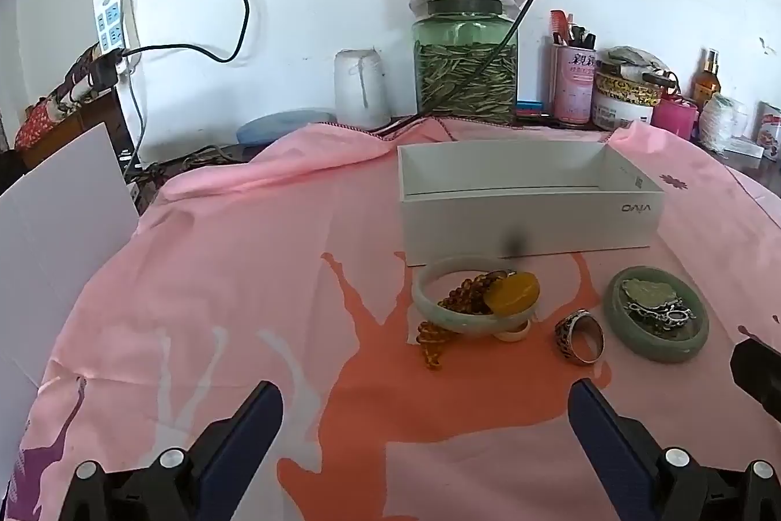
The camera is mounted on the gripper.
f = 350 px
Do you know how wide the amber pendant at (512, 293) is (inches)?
Probably around 0.7 inches.
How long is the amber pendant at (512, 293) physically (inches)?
My estimate is 1.0 inches.
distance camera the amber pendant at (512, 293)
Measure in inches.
The depth is 6.3 inches.
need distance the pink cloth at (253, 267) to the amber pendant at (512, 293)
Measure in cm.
It comes to 18.2 centimetres.
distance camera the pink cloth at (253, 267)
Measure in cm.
23.5 centimetres.
